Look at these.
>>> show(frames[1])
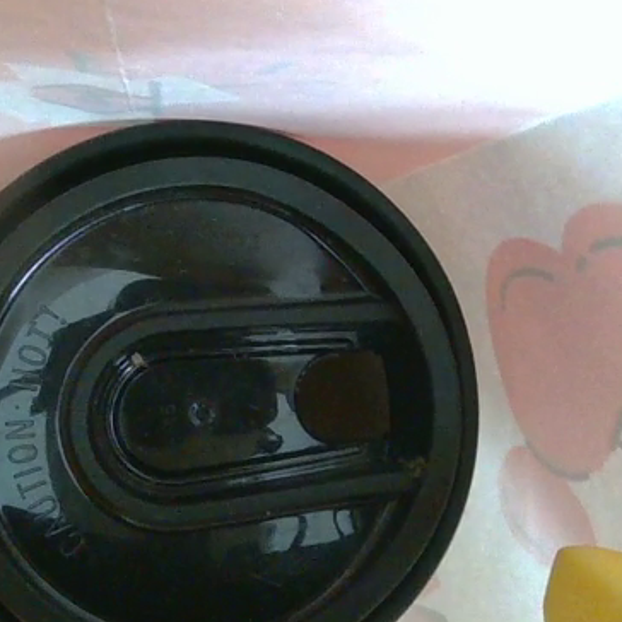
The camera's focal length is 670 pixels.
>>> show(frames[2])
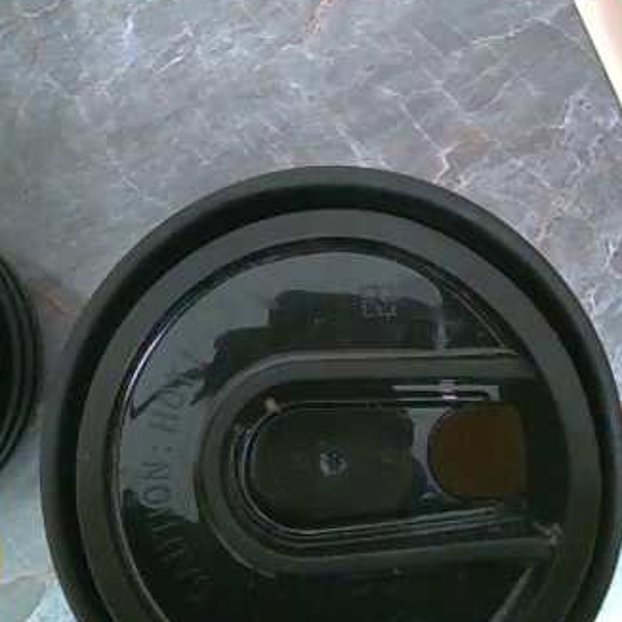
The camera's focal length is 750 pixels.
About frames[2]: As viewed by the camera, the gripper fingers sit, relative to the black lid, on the left.
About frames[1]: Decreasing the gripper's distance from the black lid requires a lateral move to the left.
